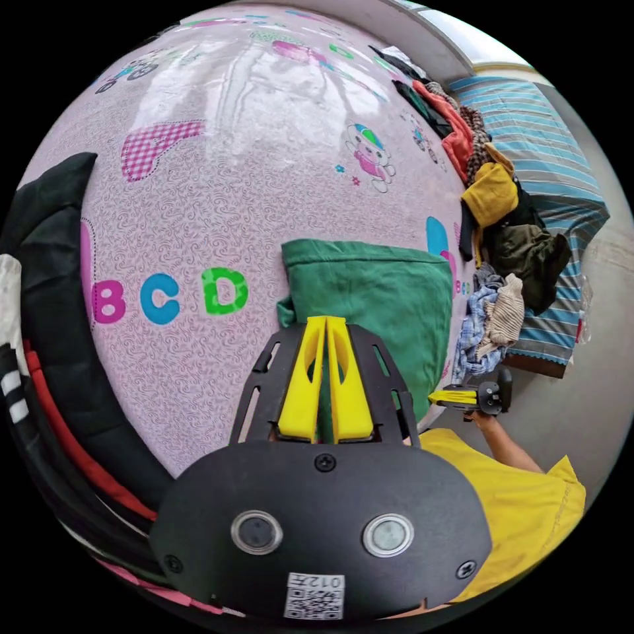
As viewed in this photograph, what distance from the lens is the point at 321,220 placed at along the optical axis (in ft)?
0.621

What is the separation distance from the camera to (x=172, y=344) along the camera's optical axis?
0.127 meters

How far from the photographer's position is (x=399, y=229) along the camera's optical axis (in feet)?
0.860

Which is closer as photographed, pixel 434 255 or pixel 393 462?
pixel 393 462

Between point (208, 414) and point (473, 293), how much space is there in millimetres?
731

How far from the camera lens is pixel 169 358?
0.416 ft

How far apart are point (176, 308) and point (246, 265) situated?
0.071 metres

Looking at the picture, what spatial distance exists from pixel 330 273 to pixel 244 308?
9.0 cm

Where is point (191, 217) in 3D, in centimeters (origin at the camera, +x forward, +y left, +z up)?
(11.9, 10.7, 8.9)

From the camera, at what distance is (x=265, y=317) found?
16.8 cm

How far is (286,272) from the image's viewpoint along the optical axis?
175 mm

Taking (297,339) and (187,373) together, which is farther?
(187,373)

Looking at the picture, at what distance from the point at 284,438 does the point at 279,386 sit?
0.023 m

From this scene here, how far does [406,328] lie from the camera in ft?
0.888

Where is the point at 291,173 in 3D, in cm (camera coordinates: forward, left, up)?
(16.1, 3.0, 16.1)

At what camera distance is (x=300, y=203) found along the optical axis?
17.3 cm

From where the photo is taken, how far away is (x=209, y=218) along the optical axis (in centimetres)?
12.7

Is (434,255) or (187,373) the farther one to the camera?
(434,255)

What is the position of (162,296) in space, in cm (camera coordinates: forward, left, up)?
(11.9, 12.9, 2.2)

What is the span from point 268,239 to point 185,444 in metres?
0.226

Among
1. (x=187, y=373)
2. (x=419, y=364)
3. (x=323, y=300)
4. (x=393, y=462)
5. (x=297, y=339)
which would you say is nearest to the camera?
(x=393, y=462)

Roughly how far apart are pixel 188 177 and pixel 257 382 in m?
0.183

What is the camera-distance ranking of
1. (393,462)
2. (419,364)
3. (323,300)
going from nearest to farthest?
(393,462)
(323,300)
(419,364)
